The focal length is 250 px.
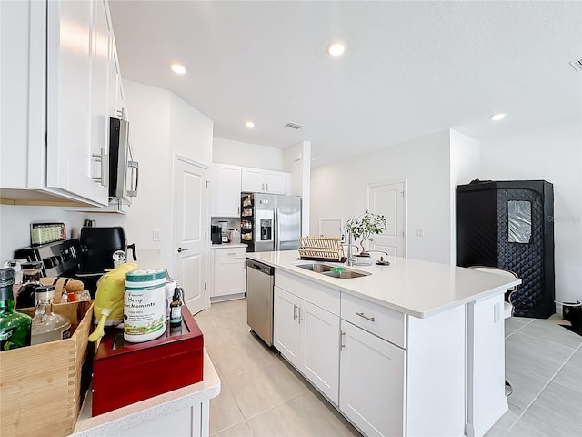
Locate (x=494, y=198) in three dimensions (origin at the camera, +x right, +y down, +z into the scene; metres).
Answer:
(2.86, -0.28, 3.46)

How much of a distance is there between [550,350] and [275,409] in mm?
2862

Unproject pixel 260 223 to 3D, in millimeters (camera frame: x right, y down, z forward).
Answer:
(-516, 85, 4160)

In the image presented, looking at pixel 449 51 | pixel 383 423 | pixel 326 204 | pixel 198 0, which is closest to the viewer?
pixel 383 423

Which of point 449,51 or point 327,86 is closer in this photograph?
point 449,51

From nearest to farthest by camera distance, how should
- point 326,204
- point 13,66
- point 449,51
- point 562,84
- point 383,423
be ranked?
point 13,66 < point 383,423 < point 449,51 < point 562,84 < point 326,204

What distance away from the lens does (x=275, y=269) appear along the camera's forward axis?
7.66 ft

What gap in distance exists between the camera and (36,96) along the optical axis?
449 millimetres

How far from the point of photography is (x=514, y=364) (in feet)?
7.41

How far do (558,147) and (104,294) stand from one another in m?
5.31

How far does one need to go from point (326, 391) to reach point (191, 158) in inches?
116

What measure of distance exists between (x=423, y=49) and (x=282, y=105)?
1634mm

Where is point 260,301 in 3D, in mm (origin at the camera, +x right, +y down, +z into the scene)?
(-310, 847, 2502)

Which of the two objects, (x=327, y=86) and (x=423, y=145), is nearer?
(x=327, y=86)

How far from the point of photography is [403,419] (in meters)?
1.18

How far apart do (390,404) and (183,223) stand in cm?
282

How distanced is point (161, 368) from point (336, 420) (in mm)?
1466

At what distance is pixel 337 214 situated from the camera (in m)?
5.79

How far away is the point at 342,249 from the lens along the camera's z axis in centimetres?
237

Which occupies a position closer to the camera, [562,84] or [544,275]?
[562,84]

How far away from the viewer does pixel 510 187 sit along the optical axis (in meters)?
3.42

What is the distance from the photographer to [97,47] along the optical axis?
0.83m

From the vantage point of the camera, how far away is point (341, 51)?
2.12 m
